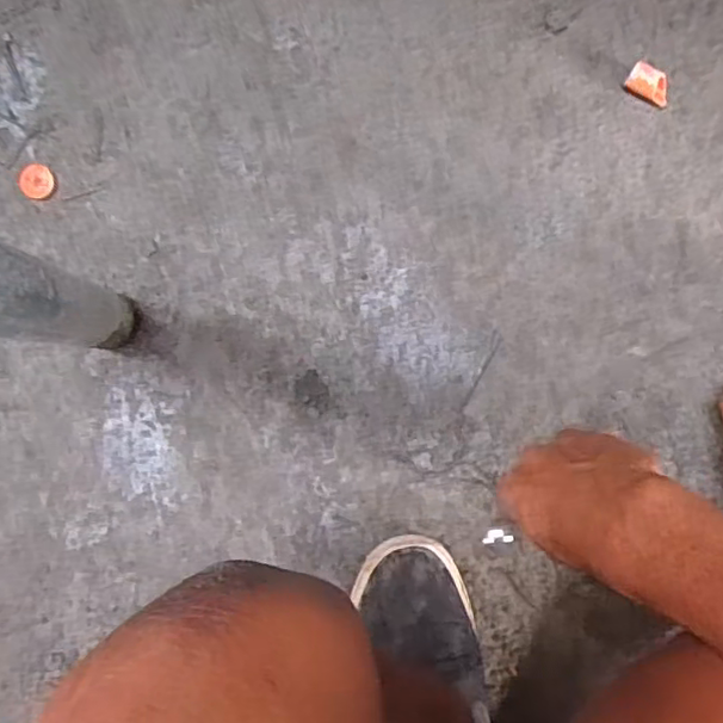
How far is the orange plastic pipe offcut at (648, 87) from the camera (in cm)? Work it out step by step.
Edges: (625, 78), (667, 103)
Physical size ~ 3.7 cm
Apparent size = sqrt((667 - 625)**2 + (103 - 78)**2) = 49 px
Focal length ~ 720 px
Depth = focal length * physical size / apparent size = 720 * 3.7 / 49 = 54.4 cm
